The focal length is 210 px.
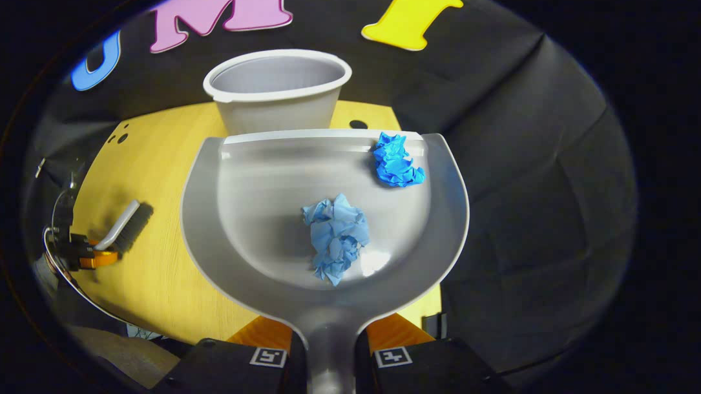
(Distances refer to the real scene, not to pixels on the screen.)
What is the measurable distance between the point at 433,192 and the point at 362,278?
98 millimetres

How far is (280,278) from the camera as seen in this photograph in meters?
0.130

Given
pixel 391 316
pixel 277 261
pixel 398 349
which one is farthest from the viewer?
pixel 277 261

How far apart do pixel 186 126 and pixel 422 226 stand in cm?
51.3

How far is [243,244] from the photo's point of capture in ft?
0.441

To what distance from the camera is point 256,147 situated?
0.147 m

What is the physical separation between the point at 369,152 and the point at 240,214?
0.389ft

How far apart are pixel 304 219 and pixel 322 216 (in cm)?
1.4

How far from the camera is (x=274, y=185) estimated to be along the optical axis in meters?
0.154

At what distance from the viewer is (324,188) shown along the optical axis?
0.159 metres

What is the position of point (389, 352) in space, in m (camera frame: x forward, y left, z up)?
(0.061, -0.019, -0.071)

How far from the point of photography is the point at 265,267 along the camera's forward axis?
13.2cm

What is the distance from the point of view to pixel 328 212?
0.150 metres

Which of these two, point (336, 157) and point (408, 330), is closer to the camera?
point (408, 330)

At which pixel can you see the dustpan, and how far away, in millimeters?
(248, 190), 149 millimeters

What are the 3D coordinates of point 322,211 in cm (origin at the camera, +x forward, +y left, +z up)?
(15.0, 2.0, -1.2)

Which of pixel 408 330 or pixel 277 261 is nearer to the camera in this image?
pixel 408 330

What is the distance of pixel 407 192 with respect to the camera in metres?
0.166
